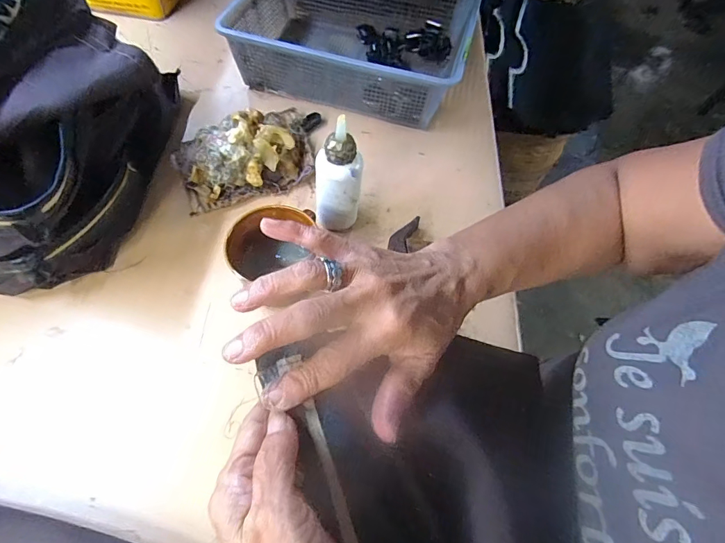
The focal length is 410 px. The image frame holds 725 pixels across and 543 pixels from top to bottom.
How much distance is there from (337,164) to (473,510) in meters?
0.277

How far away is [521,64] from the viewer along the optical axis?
115.2 centimetres

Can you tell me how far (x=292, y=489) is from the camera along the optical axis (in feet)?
0.579

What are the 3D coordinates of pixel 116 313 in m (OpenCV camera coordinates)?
(-0.247, 0.041, 0.391)

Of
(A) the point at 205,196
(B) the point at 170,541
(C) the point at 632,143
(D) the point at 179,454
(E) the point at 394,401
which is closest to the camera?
(E) the point at 394,401

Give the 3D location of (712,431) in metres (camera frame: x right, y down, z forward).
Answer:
(0.156, 0.071, 0.204)

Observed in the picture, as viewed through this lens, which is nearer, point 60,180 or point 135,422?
point 60,180

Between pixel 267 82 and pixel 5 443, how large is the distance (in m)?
0.481

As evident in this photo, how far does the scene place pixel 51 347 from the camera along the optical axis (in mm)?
370

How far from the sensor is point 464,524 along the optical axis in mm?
231

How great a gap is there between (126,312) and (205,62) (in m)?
0.397

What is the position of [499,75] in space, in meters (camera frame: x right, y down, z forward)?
(0.373, -0.545, 1.137)

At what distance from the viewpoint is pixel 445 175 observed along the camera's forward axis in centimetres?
50.8

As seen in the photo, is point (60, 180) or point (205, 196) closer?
point (60, 180)

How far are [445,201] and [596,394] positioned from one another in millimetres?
279

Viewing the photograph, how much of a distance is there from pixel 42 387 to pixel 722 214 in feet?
1.713

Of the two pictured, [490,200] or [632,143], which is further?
[632,143]

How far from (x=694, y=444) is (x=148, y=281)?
430 mm

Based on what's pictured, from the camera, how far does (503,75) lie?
1138 mm

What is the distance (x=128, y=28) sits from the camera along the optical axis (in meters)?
0.599

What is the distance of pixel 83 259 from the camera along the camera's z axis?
383 mm

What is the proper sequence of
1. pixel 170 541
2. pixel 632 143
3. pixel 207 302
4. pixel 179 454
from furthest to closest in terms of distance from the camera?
pixel 632 143 > pixel 207 302 > pixel 179 454 > pixel 170 541

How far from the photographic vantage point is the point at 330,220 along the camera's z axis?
43.7cm
